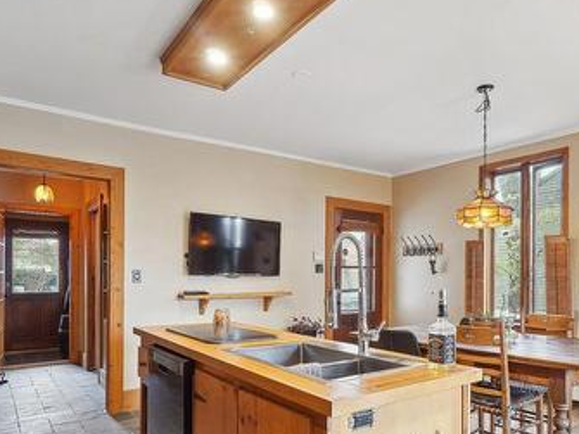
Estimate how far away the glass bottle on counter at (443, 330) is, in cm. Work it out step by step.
Opposite edges: (441, 288), (441, 363)
Actual span ≈ 27.8 cm
Apparent span = 363 - 288 = 75 px
Focal length ≈ 450 px
Distance from the camera = focal length · actual span / apparent span = 450 · 27.8 / 75 = 166.8 cm
